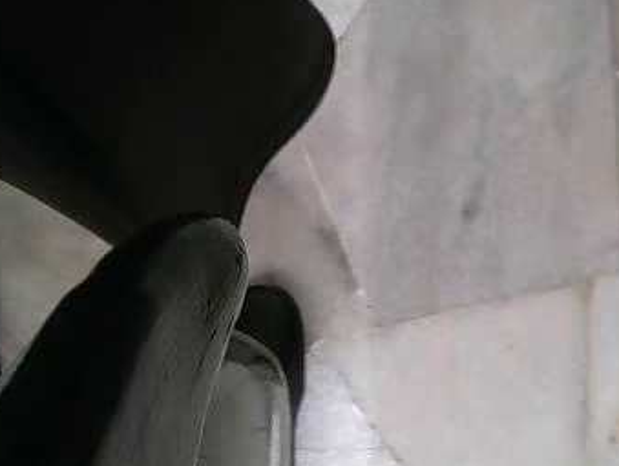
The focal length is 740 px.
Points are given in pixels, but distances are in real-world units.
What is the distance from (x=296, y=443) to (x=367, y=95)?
0.990ft

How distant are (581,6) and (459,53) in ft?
0.377

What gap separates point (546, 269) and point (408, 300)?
0.403 ft

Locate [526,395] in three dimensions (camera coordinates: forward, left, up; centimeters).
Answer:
(62.1, -18.8, -14.0)

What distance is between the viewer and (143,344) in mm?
71

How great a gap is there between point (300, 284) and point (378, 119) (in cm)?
15.4

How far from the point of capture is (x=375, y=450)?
2.046 feet

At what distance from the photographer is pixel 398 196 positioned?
62.1cm

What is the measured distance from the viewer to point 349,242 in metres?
0.622

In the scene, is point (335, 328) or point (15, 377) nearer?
point (15, 377)

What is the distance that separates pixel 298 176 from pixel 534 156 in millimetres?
203

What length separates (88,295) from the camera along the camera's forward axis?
0.253 ft

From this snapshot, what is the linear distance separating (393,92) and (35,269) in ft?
1.101

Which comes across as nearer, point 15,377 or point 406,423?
point 15,377

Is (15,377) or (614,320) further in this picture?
(614,320)

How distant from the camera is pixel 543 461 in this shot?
0.622 metres

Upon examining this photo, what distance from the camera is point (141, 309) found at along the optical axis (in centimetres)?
7.5

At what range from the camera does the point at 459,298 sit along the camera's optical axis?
0.621 metres

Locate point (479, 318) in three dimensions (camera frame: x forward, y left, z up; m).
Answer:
(0.621, -0.146, -0.074)

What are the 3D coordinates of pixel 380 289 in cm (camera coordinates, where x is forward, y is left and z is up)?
(62.2, -6.1, -4.8)

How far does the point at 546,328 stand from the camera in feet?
2.035
